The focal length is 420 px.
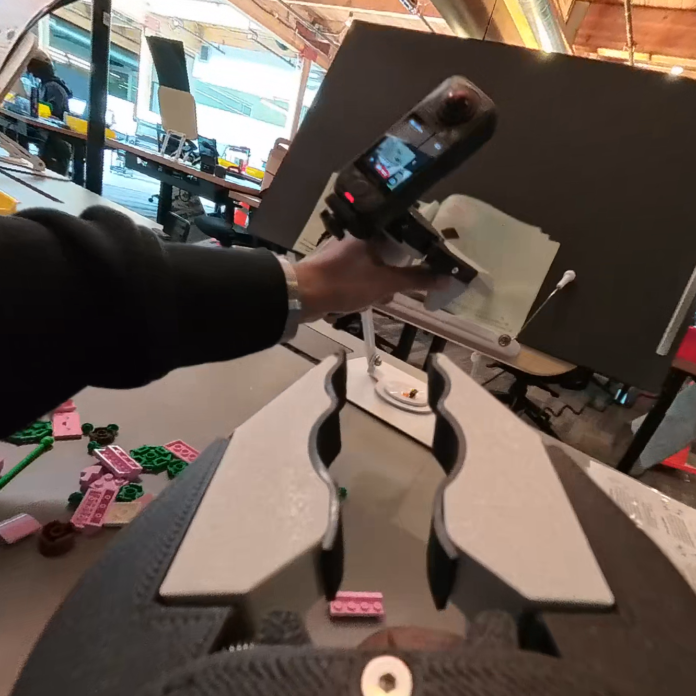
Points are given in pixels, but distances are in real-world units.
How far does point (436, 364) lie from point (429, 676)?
0.085m

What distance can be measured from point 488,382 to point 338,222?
304.3 centimetres

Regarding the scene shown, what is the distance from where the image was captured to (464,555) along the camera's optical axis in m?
0.064

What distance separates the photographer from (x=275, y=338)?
0.312m

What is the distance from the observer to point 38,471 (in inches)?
11.33

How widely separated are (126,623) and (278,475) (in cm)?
3.3

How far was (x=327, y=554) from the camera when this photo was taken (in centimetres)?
6.8

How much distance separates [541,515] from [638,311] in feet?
1.259

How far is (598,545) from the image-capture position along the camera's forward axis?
0.063m

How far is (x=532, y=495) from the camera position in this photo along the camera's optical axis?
74 millimetres

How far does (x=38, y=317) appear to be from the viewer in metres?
0.233

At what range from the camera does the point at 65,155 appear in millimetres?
4218

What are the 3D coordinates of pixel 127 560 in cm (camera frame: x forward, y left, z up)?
(6.8, 3.5, -3.5)

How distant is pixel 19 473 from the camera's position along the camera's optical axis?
0.282 m

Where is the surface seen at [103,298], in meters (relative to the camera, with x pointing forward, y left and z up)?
(0.250, 0.131, 0.024)

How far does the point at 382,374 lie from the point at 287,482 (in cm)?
52.2

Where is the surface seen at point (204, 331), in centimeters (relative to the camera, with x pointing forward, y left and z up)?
(28.1, 8.8, 0.8)
